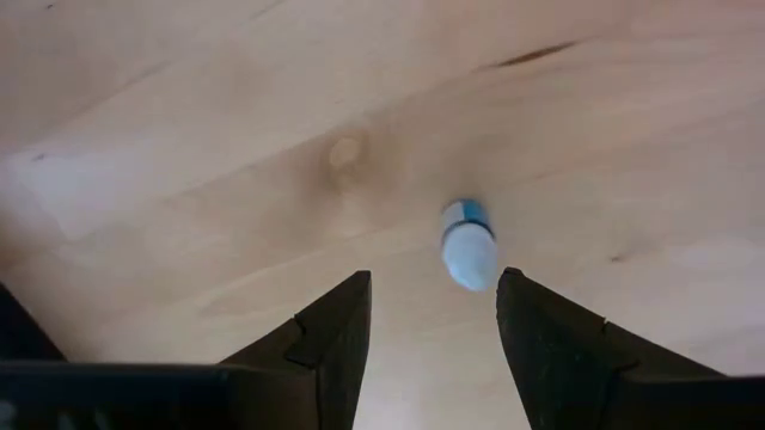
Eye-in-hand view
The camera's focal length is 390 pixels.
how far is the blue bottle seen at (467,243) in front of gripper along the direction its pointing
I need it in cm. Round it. 2
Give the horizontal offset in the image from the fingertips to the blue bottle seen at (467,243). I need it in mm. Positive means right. 17
